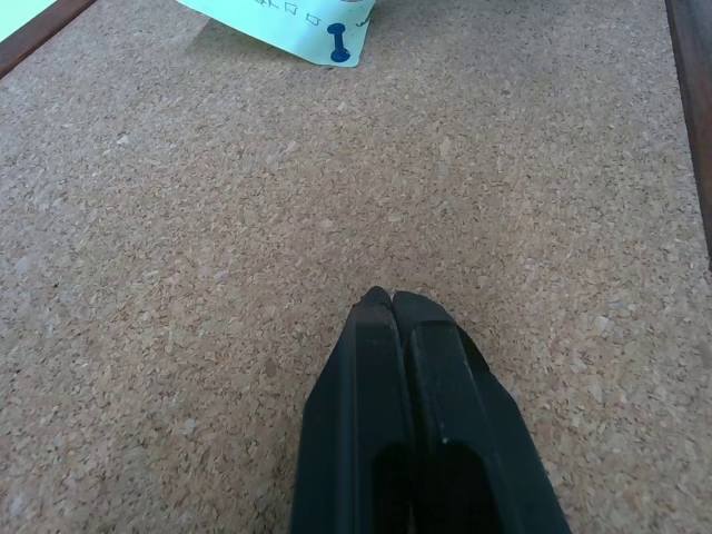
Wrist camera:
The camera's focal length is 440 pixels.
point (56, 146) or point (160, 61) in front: point (56, 146)
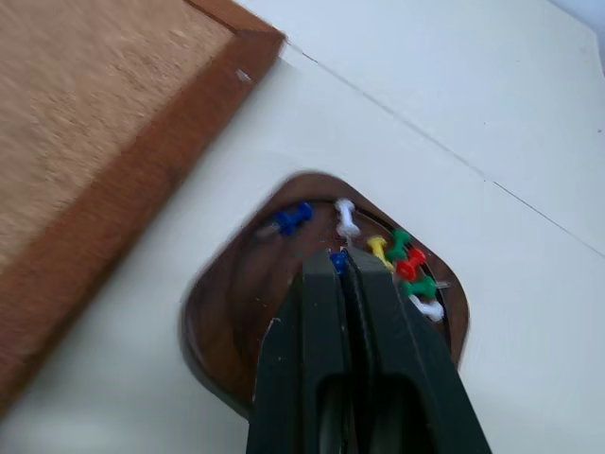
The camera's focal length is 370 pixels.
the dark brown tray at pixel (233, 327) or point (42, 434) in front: point (42, 434)
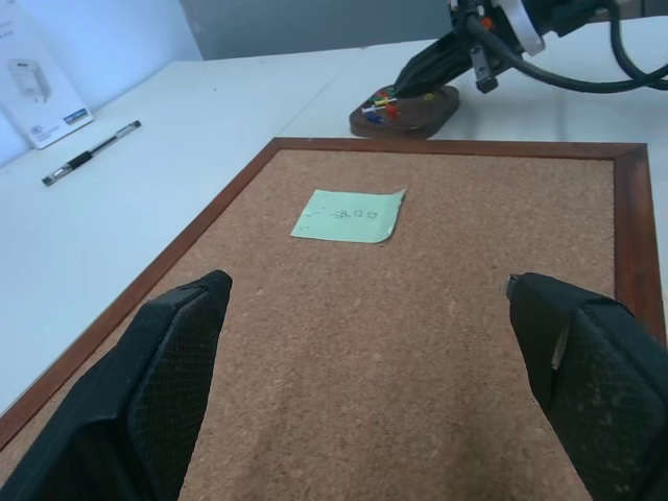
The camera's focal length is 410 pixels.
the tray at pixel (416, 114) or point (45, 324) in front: point (45, 324)
